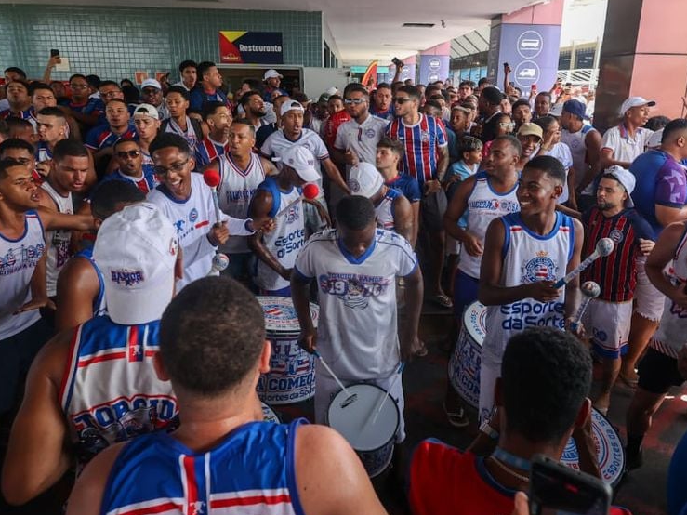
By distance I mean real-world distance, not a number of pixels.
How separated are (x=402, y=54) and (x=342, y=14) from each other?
22.7 meters

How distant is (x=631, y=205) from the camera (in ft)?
14.1

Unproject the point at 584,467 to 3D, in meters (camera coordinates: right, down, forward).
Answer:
(0.96, 0.83, 2.05)

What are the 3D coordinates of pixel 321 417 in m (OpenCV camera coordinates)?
(-0.14, 1.04, 3.45)

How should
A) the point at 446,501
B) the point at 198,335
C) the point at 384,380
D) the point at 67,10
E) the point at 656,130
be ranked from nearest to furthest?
the point at 198,335 → the point at 446,501 → the point at 384,380 → the point at 656,130 → the point at 67,10

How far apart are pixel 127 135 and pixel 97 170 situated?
0.53 meters

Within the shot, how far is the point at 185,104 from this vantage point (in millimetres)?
6903

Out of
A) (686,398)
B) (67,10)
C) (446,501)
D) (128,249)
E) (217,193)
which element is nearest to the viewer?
(446,501)

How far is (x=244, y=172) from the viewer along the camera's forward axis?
532 cm

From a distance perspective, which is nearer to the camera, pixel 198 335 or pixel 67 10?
pixel 198 335

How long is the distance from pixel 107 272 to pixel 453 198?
11.3ft

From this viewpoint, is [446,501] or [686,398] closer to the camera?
[446,501]

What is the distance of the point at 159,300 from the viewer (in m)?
2.05

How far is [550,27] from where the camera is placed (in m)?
14.7

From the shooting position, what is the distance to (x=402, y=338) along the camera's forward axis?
12.4ft

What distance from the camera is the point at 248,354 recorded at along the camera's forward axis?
1.45m

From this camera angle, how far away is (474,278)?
4.55 metres

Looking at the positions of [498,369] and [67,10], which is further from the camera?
[67,10]

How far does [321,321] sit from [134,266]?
1.64 meters

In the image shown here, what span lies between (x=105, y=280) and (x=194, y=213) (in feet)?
8.16

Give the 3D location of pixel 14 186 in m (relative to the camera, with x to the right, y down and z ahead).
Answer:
(-2.10, -0.46, 3.43)

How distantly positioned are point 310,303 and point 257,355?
2552 mm

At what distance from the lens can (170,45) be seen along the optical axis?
13.6 meters
